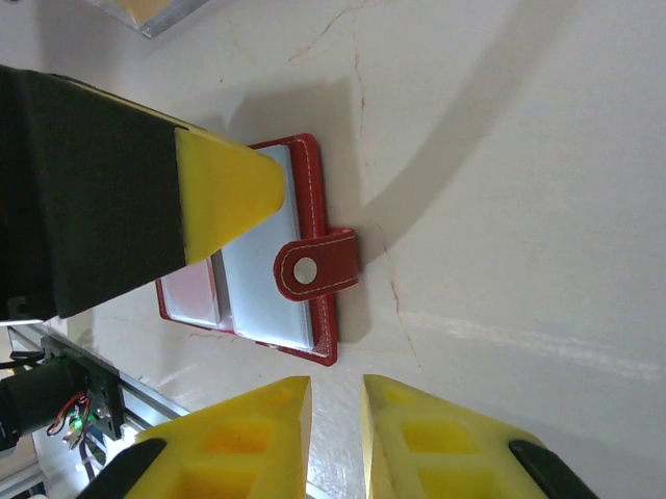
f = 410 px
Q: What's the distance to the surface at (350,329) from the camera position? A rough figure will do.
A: About 18 centimetres from the camera.
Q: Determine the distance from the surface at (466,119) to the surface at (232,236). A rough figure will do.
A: roughly 8 centimetres
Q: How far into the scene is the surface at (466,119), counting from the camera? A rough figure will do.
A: It's about 13 centimetres away.
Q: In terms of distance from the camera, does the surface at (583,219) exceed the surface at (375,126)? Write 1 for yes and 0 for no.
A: 0
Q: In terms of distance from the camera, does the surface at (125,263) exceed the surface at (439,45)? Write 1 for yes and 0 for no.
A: 0
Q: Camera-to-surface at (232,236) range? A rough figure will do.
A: Somewhere near 12 centimetres.
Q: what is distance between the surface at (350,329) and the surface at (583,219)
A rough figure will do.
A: Best guess: 10 centimetres.
